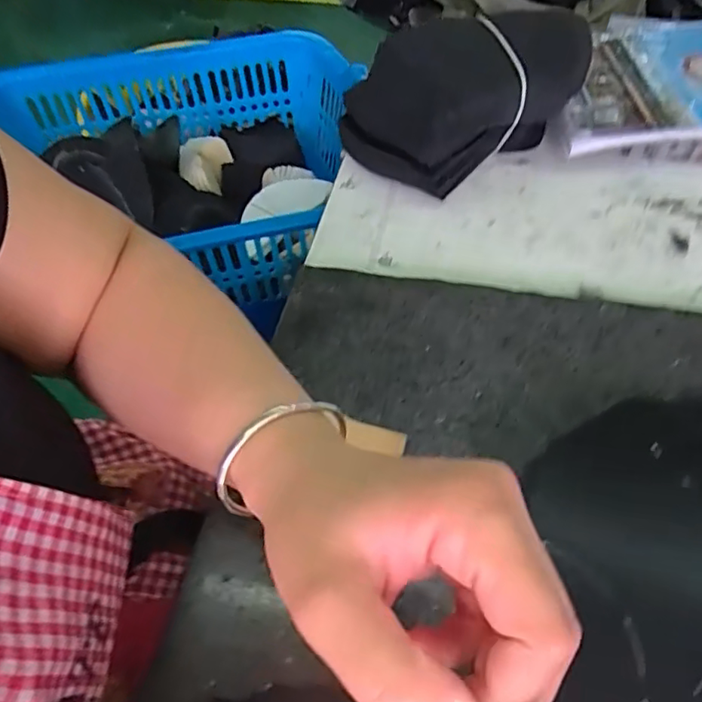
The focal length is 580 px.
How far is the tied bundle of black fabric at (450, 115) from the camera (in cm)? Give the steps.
Edges: (350, 156), (587, 22)
Actual span: about 24.5 cm
Apparent span = sqrt((587 - 350)^2 + (156 - 22)^2) = 272 px
Depth = focal length * actual span / apparent span = 580 * 24.5 / 272 = 52.2 cm
